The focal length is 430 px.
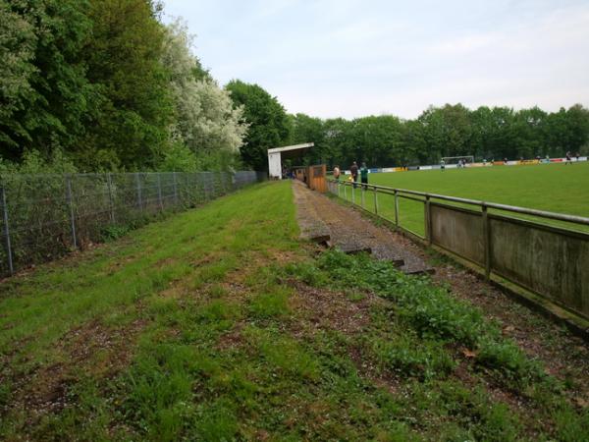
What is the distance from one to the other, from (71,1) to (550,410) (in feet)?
54.4

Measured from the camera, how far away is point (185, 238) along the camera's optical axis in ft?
33.5

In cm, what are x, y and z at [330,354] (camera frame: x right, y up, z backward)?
(29, -107, -348)

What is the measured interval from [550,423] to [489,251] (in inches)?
131

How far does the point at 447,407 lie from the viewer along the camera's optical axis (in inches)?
117

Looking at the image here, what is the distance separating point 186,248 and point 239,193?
23756 millimetres

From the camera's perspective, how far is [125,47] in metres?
18.6

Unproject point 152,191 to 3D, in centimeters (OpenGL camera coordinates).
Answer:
(-560, 118, -1714)

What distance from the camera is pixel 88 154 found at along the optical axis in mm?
17125

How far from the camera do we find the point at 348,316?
4.20 metres

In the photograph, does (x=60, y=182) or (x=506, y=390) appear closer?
(x=506, y=390)

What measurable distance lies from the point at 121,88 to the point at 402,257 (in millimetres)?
16483

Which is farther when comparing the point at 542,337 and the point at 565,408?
the point at 542,337

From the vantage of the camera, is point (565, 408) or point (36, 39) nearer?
point (565, 408)

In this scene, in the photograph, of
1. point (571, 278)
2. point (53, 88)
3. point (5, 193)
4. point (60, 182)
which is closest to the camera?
point (571, 278)

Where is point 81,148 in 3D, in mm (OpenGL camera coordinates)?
(-8421, 2859, -17203)

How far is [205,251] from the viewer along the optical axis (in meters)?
7.19

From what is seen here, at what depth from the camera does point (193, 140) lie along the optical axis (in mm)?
33188

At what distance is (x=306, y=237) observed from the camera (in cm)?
721

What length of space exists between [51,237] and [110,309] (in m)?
6.13

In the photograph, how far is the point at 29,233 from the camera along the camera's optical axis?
907 centimetres

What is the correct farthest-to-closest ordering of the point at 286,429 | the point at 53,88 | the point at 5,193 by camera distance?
the point at 53,88, the point at 5,193, the point at 286,429

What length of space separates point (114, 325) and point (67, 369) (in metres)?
0.85
